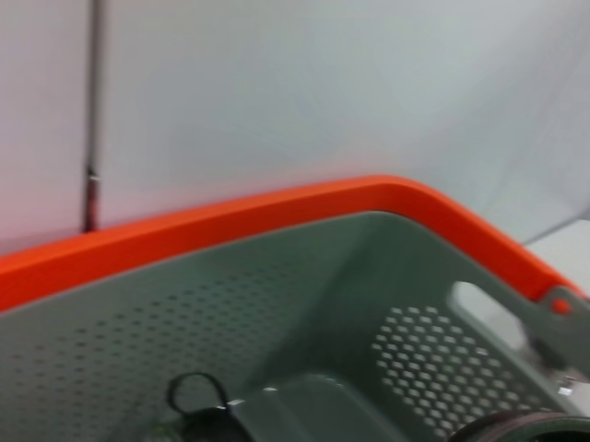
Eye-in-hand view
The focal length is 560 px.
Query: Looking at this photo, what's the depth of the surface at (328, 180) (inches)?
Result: Around 13.9 inches.
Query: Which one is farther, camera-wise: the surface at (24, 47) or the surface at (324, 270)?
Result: It's the surface at (324, 270).
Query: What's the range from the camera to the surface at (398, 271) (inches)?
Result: Around 15.6 inches.
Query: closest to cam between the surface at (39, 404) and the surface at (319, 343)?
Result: The surface at (39, 404) is closer.
